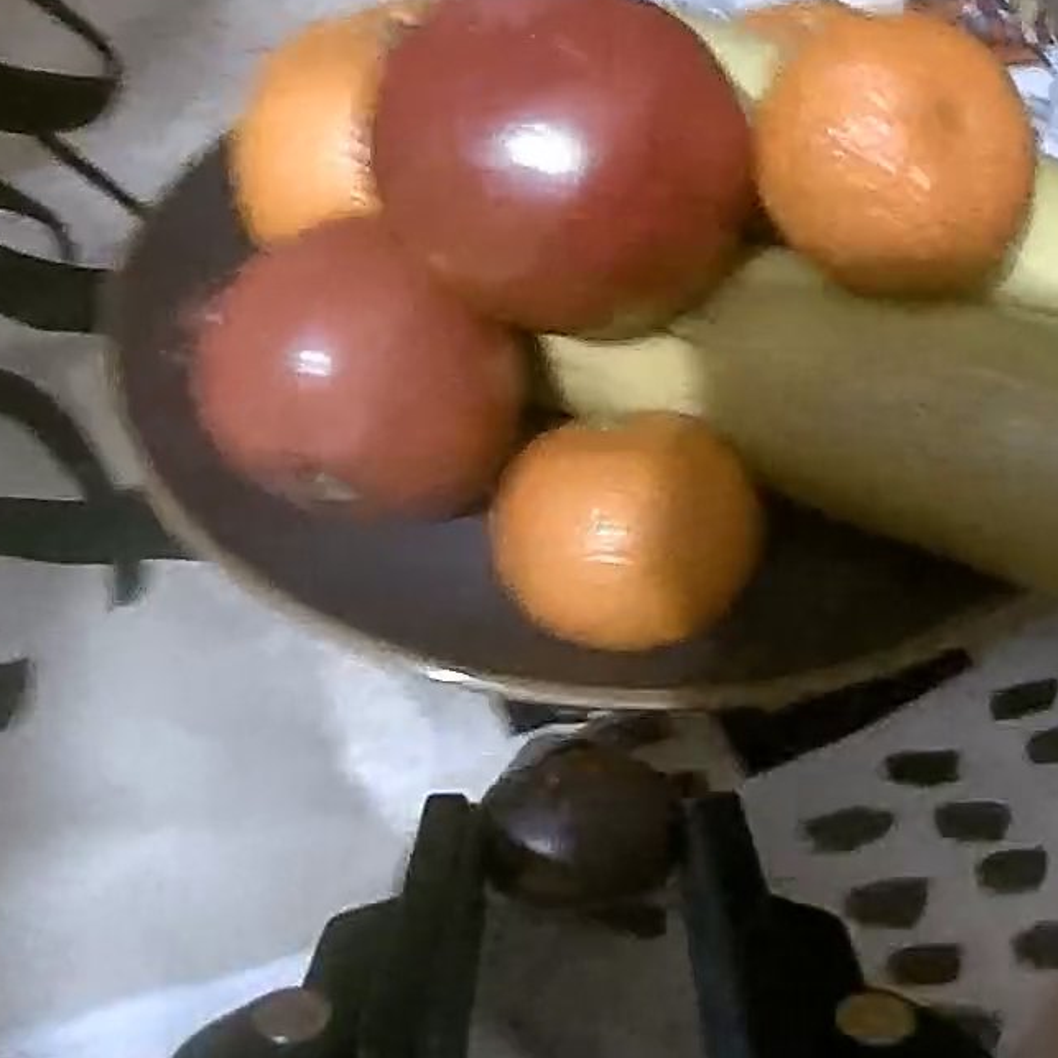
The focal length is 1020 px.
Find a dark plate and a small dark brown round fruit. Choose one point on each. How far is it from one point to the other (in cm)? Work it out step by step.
Dark plate: pixel (838, 603), depth ≈ 13.9 cm
Small dark brown round fruit: pixel (583, 826), depth ≈ 12.0 cm
Difference in the image plane ≈ 4.4 cm
Depth difference = 13.9 - 12.0 = 1.9 cm
Straight-line distance = √(difference in the image plane² + depth difference²) = √(4.4² + 1.9²) = 4.8 cm
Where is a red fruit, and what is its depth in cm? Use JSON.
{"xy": [555, 135], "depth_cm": 10.7}
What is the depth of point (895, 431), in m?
0.13
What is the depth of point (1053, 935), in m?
0.12
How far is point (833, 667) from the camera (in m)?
0.13
